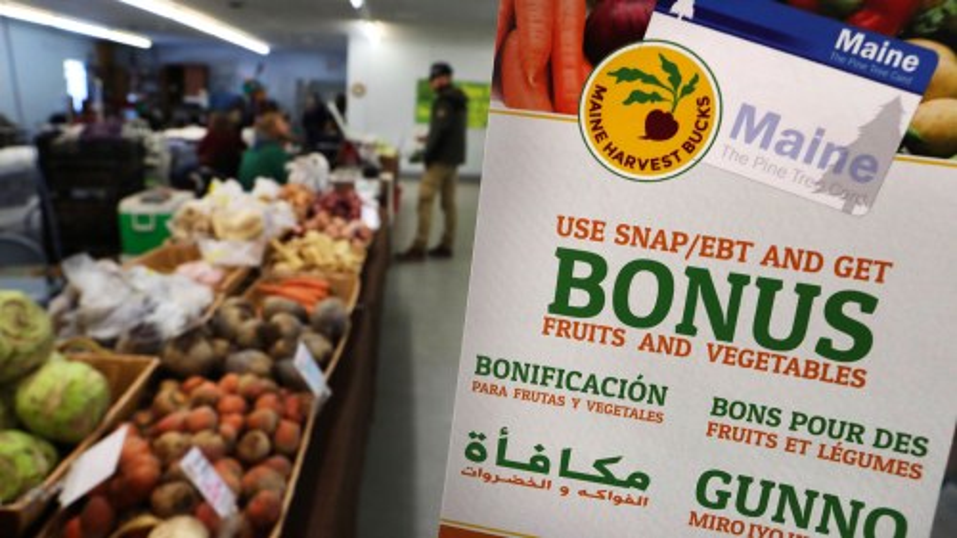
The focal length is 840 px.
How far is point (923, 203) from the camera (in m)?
1.218
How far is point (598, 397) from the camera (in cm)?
130.2
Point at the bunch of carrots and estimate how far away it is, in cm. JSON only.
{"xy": [299, 290], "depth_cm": 298.4}
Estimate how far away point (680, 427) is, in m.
1.301
